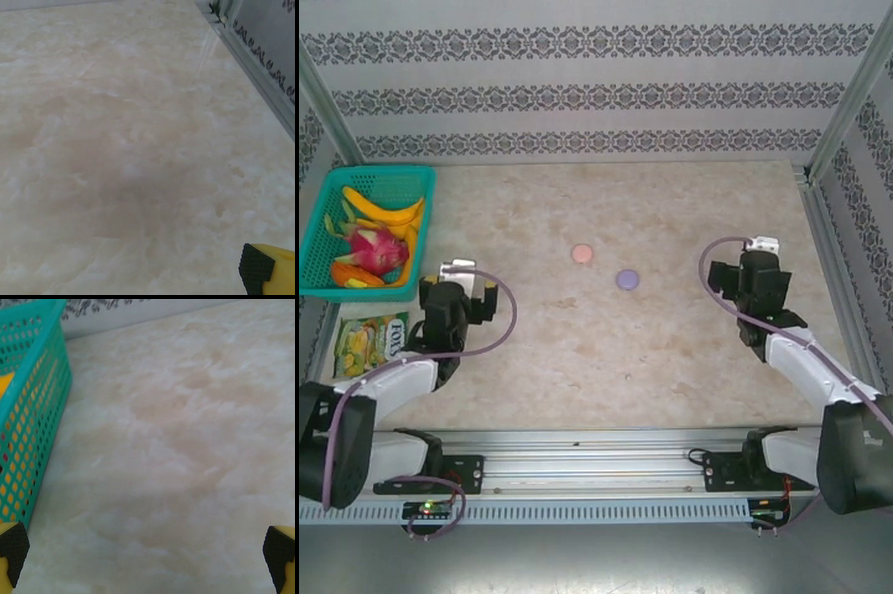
With the gripper as reference, the metal frame rail @ (x=274, y=91) sits to the right.
The remaining forward travel before the fingers are even with the metal frame rail @ (x=274, y=91) is 302 millimeters.
